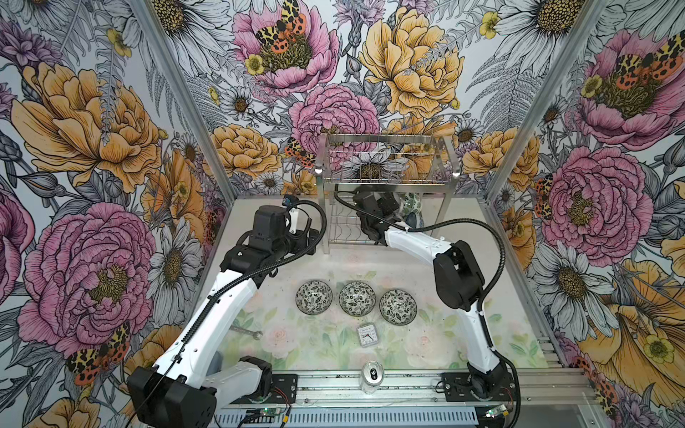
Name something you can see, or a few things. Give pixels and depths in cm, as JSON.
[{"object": "green leaf pattern bowl", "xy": [409, 201], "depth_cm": 114.1}]
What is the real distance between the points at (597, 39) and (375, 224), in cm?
78.6
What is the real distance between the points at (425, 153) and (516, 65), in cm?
39.0
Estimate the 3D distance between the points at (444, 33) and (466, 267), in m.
0.683
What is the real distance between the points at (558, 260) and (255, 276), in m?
0.936
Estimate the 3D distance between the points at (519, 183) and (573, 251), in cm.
34.9
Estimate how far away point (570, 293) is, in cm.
83.7
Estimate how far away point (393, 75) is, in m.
0.878
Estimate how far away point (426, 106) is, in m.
0.953
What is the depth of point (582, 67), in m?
0.786
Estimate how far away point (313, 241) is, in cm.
68.6
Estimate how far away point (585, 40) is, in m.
0.772
